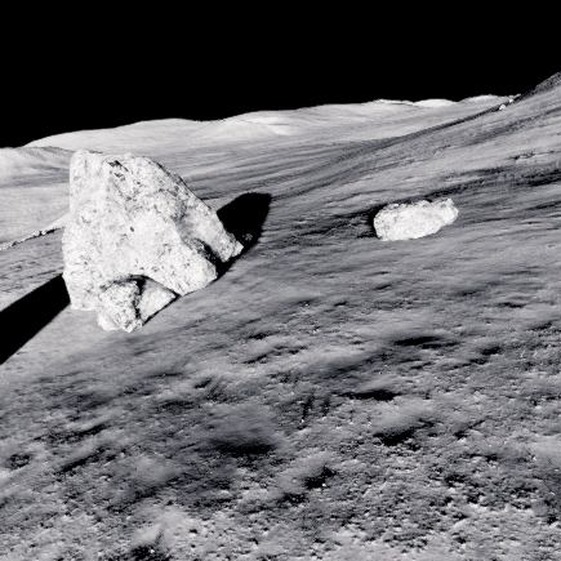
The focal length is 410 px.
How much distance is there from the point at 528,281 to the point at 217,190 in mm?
54215

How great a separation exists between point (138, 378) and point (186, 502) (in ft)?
16.9

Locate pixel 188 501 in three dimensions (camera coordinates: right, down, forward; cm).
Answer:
(-128, 305, 579)

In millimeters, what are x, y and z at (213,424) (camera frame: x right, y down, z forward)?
(-1218, 2598, 7509)

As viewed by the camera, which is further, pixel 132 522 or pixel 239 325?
pixel 239 325

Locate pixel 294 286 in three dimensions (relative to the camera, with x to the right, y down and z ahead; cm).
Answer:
(44, 19, 1305)

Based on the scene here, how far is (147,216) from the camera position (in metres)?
14.9

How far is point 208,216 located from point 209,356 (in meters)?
7.80

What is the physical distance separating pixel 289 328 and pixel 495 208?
429 inches

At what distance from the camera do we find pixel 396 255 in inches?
537

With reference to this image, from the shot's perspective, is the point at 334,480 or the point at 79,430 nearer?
the point at 334,480

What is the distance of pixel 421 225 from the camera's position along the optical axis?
1467 centimetres

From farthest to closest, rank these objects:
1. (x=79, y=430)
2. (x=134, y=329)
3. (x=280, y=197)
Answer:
(x=280, y=197) > (x=134, y=329) > (x=79, y=430)

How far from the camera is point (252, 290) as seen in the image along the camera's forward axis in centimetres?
1395

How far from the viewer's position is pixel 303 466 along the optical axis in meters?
5.95

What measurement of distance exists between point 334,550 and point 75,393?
27.5ft

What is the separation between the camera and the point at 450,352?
25.7ft

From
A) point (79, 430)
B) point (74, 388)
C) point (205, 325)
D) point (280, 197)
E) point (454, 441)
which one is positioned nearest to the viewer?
point (454, 441)

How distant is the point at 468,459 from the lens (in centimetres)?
550

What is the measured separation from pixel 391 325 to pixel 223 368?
12.9 ft

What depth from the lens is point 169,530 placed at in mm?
5421

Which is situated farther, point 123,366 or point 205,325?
point 205,325

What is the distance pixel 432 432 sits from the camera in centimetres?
606
